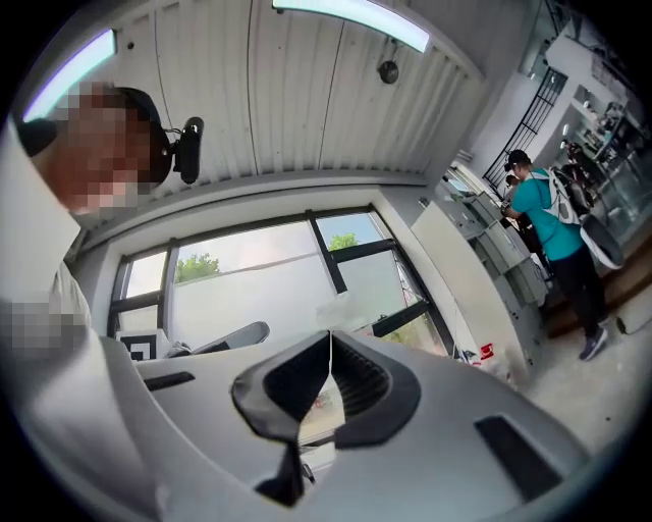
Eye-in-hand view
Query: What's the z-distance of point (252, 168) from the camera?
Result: 141.2 centimetres.
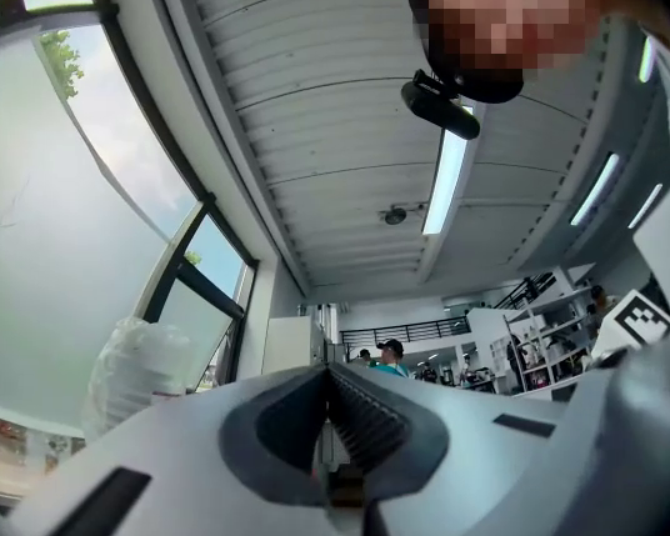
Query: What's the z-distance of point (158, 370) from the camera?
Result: 31.8 centimetres.
